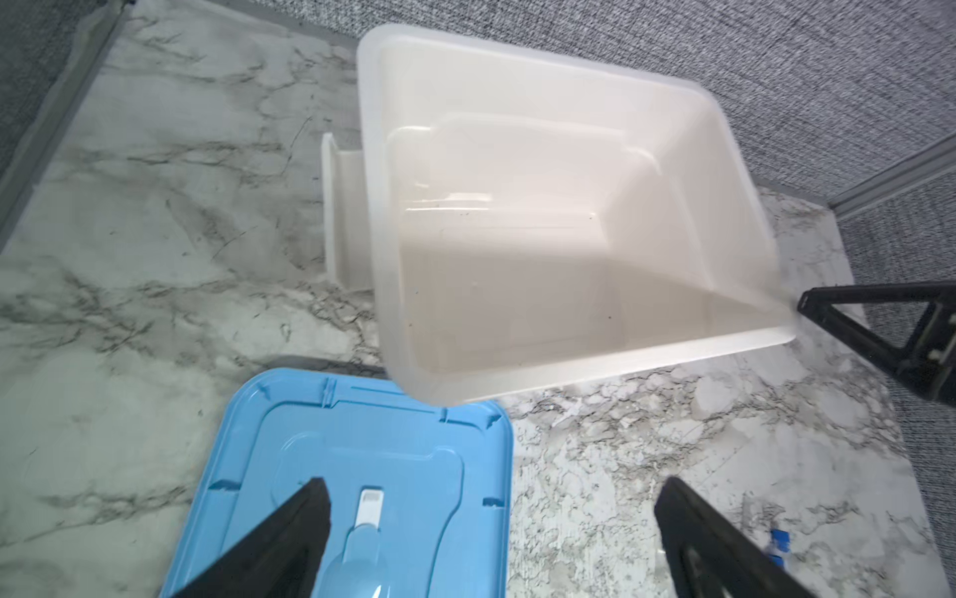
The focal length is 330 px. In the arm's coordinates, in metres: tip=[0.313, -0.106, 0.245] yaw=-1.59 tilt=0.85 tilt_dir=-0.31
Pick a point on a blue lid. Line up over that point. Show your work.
Blue lid: pixel (403, 455)
Where the gripper would land: (408, 453)
Offset right in the picture ≈ -0.004 m
Offset up in the picture ≈ -0.001 m
Picture right, in the arm's axes = (cos(yaw), sin(yaw)) = (cos(-1.59), sin(-1.59)) = (-0.019, -1.000)
Picture up, in the arm's axes = (-sin(yaw), cos(yaw)) = (1.000, -0.019)
Move = offset right * picture right + offset up * picture up = -0.004 * (-0.019, -1.000) + (-0.001) * (1.000, -0.019) = (-0.001, 0.004) m
Target = tip + move = (0.313, -0.106) + (-0.001, 0.004) = (0.312, -0.102) m
Distance to move = sqrt((-0.001)^2 + 0.004^2) = 0.004 m
Lined up already (within 0.02 m)? 0.004 < 0.02, so yes
